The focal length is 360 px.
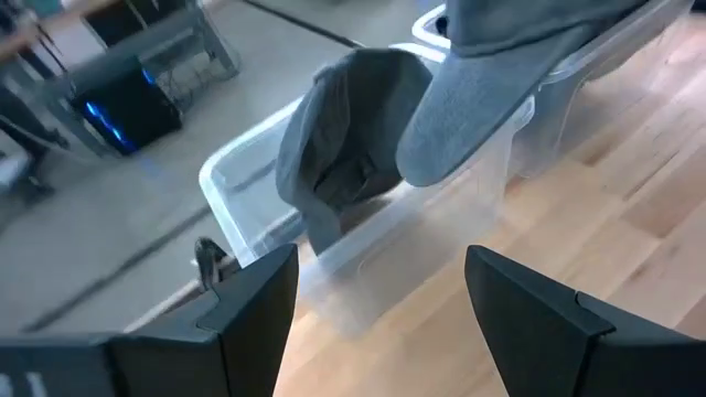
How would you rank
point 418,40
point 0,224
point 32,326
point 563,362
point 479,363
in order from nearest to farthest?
1. point 563,362
2. point 479,363
3. point 418,40
4. point 32,326
5. point 0,224

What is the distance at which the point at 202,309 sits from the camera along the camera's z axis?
2.55 inches

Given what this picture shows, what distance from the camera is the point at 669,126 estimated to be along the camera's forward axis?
39.3cm

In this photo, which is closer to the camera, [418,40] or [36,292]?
[418,40]

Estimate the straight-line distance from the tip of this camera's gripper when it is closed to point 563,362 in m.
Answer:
0.053

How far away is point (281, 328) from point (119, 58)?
2858 mm

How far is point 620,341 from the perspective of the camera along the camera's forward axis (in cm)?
5.6

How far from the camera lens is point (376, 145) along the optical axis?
34.5cm

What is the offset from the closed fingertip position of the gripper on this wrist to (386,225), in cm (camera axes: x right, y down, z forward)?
(1.1, -0.3, 13.2)

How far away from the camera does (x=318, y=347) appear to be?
0.347 m

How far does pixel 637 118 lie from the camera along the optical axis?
412 millimetres

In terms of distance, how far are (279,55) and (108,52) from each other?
117.0 centimetres

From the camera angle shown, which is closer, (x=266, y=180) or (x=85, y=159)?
(x=266, y=180)

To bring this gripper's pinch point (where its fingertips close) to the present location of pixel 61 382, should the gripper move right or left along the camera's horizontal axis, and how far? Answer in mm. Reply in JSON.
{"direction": "left", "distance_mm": 40}

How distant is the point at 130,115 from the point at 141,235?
97.1cm

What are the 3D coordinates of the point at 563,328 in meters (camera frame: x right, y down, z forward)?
(0.039, 0.023, 0.066)

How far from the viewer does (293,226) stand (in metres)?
0.434

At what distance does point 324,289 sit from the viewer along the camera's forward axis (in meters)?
0.274

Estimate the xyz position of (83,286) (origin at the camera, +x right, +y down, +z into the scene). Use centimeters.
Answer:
(-136.6, 42.4, 177.1)

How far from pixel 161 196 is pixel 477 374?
7.141 ft

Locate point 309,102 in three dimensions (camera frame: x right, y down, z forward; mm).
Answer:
(-34, -75, 267)

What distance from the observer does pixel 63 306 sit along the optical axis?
67.59 inches

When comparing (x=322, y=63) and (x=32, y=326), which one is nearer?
(x=32, y=326)

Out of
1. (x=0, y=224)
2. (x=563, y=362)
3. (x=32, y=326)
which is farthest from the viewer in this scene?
(x=0, y=224)

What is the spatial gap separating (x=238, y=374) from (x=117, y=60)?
2868 mm

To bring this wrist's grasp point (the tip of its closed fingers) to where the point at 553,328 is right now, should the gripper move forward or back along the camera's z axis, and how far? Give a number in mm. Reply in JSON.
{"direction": "back", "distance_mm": 41}

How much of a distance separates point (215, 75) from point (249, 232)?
3.027m
